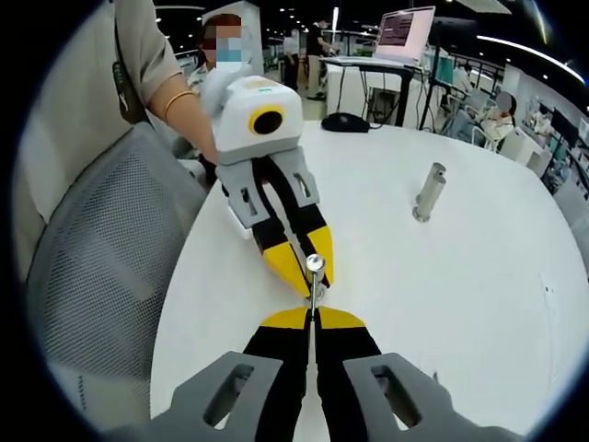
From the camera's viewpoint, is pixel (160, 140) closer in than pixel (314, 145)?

yes

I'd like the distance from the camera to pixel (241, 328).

15.2cm

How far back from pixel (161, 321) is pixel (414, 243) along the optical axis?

5.8cm

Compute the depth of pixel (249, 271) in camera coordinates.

19.1cm

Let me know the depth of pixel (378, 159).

32.0cm

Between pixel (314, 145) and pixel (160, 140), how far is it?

27.4cm

